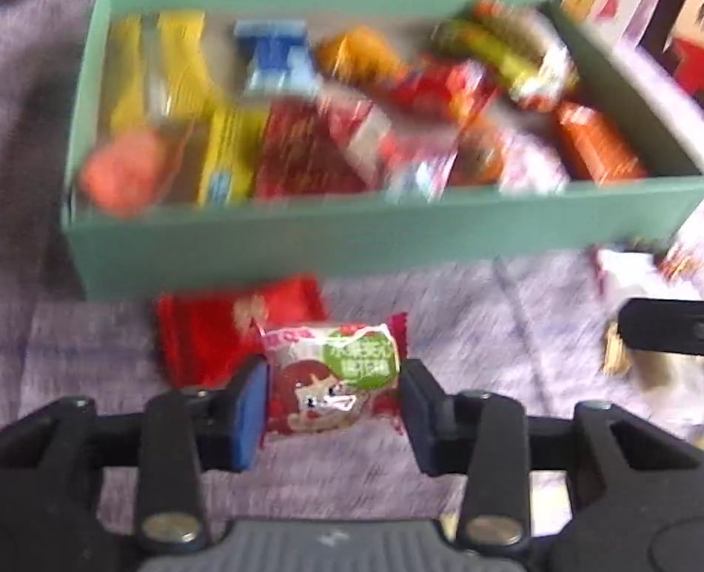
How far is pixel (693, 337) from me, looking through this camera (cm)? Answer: roughly 14.0cm
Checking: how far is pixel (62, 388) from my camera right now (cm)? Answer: roughly 20.8cm
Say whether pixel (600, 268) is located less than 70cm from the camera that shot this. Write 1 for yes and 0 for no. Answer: 1
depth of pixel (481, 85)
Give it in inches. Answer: roughly 14.1in
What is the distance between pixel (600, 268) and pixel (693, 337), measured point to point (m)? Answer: roughly 0.186m
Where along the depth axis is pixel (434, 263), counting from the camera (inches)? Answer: roughly 11.1in
